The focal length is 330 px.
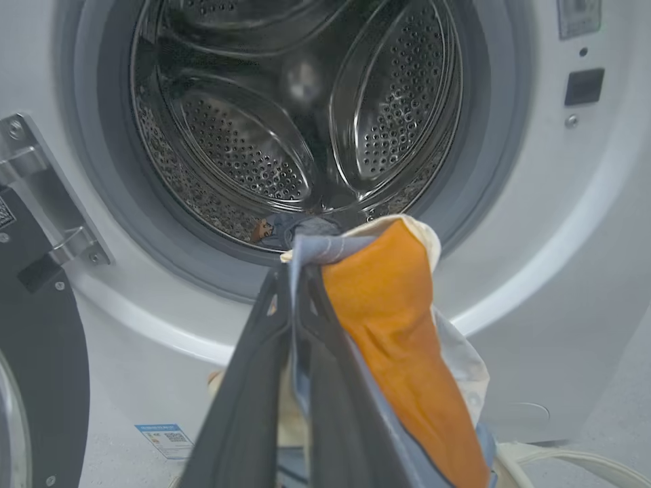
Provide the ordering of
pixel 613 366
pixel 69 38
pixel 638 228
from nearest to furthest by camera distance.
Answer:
1. pixel 69 38
2. pixel 638 228
3. pixel 613 366

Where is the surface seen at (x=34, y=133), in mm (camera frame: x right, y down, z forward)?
(-218, -83, 225)

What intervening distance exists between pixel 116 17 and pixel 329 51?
0.33 metres

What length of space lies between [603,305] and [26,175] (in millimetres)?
490

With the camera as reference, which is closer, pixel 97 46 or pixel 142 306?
pixel 97 46

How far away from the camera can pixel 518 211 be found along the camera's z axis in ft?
0.89

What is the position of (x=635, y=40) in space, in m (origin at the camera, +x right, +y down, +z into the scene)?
(0.187, -0.122, 0.197)

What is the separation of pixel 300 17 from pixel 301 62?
0.193ft

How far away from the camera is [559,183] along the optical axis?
255mm

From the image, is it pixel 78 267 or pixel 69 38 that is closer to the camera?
pixel 69 38

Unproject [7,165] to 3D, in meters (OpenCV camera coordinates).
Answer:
(-0.229, -0.057, 0.215)

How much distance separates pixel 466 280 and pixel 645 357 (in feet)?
1.61

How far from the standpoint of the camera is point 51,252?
247 millimetres

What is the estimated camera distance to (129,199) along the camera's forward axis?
0.864 feet

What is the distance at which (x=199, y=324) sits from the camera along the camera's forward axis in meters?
0.35

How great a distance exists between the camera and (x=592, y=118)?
0.23m

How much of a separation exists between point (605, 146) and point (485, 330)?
0.18 meters

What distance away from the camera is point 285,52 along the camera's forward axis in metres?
0.48

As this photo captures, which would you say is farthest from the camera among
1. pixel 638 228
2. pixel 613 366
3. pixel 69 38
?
pixel 613 366

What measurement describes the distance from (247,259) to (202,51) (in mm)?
360

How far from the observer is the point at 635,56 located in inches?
7.94

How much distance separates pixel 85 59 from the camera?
19.8 cm
